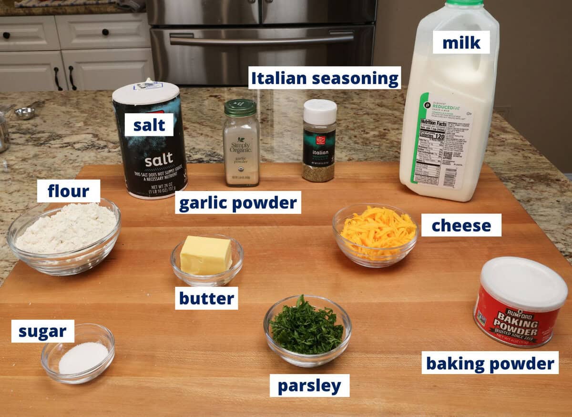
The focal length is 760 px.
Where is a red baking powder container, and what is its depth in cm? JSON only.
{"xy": [518, 300], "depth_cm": 64.6}
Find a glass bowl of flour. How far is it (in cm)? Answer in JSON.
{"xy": [66, 236], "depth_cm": 73.9}
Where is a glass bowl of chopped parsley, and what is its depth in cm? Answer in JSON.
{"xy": [307, 329], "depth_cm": 65.0}
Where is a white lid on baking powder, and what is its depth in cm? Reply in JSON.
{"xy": [524, 283], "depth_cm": 66.6}
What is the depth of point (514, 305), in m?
0.647
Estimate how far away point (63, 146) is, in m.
1.024
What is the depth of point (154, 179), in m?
0.862
